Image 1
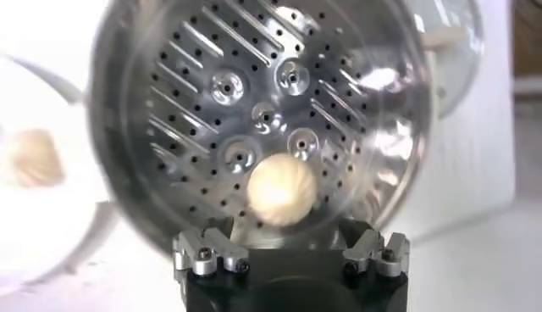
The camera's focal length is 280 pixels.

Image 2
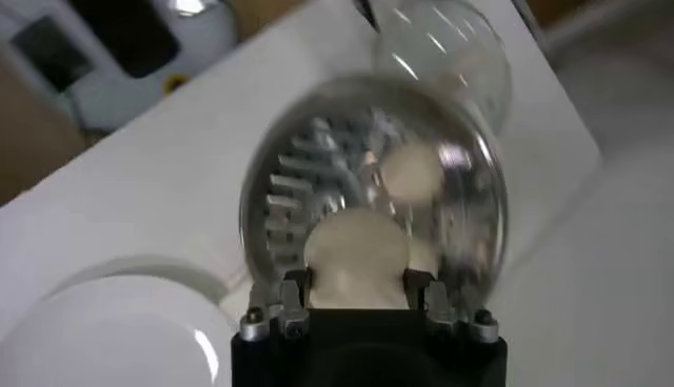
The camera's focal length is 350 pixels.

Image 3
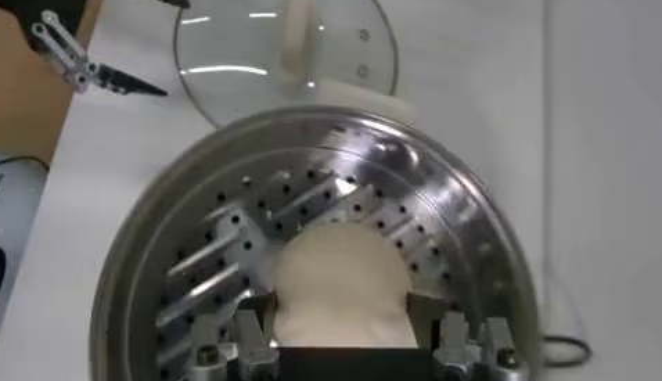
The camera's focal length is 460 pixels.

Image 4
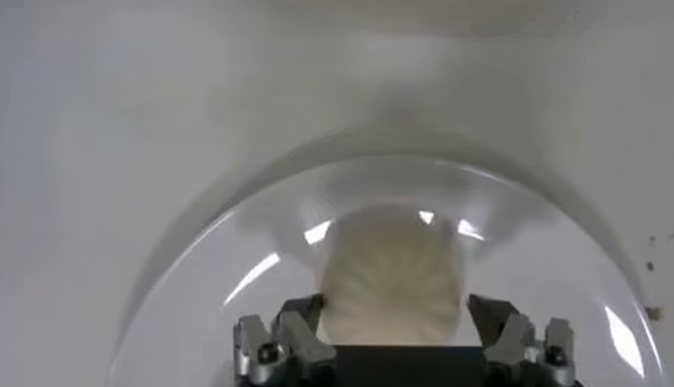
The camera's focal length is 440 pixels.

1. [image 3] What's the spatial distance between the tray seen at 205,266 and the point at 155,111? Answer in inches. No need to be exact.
10 in
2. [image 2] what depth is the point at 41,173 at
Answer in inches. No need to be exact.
37 in
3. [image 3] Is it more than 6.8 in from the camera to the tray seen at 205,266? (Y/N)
Y
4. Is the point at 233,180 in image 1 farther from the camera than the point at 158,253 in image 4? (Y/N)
Y
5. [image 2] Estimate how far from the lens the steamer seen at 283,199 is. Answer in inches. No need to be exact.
16 in
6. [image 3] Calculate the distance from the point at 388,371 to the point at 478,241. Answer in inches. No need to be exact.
9 in
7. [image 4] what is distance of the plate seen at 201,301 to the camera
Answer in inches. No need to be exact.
10 in
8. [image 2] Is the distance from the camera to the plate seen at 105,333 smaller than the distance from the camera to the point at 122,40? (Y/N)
Y
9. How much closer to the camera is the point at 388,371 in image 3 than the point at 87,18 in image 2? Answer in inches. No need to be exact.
29 in
